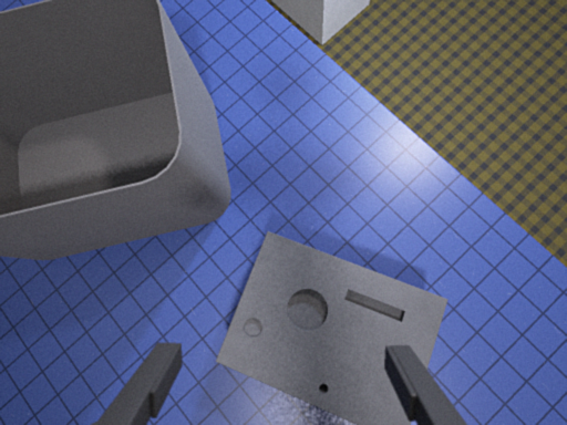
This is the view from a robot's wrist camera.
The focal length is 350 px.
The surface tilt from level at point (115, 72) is 90°.
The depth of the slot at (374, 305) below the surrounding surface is 9 mm.
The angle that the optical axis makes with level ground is 77°.
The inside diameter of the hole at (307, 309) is 44 mm.
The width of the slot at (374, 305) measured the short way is 12 mm.
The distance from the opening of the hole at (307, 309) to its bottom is 8 mm.
